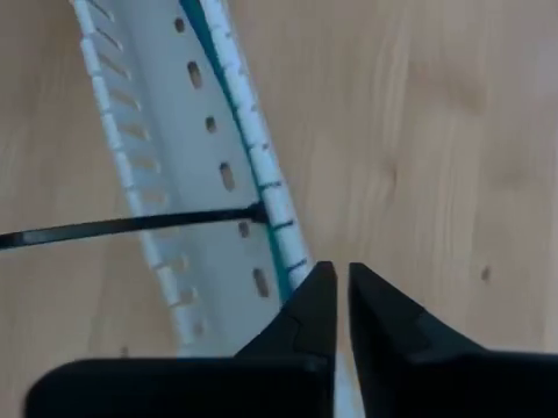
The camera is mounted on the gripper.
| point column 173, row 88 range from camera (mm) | 187 |
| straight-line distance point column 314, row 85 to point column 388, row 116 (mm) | 43 |
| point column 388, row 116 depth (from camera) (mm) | 200 |
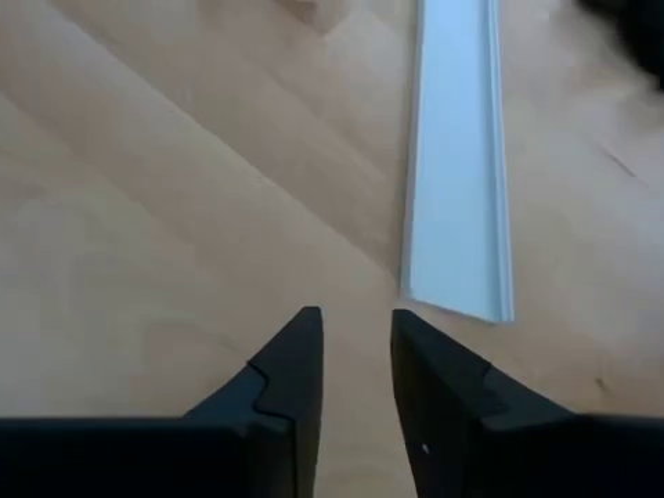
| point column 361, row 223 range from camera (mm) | 196 |
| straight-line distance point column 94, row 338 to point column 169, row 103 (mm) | 99 |
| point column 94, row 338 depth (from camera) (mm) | 136 |
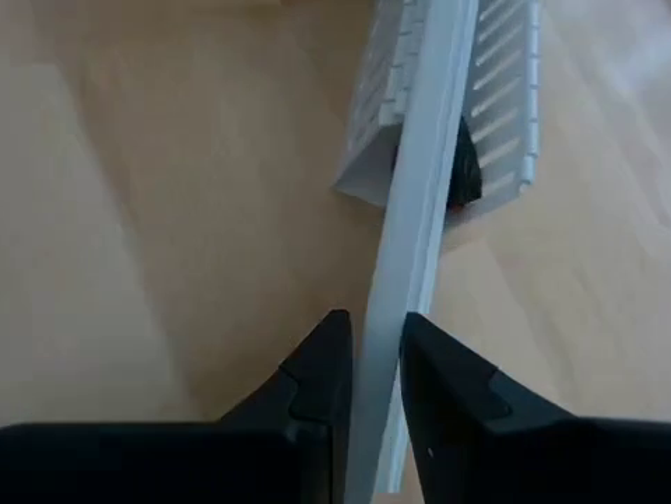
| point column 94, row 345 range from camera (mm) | 118 |
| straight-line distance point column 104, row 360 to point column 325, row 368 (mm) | 75 |
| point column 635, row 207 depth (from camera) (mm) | 244 |
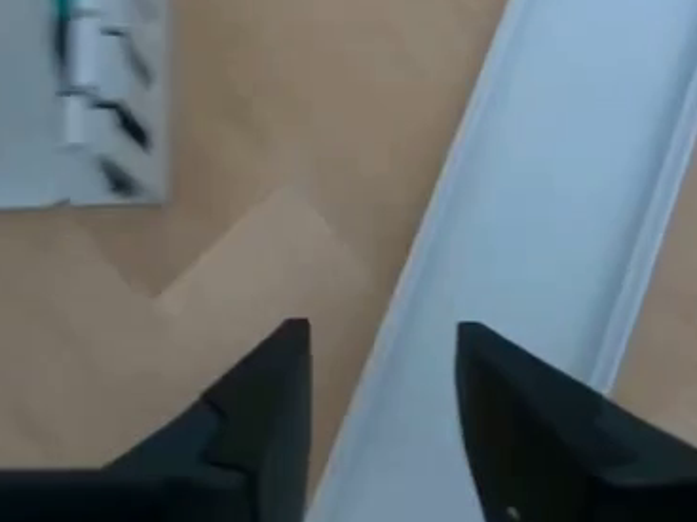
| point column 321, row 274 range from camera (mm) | 151 |
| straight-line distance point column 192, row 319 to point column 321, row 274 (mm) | 33 |
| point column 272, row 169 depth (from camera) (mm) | 155 |
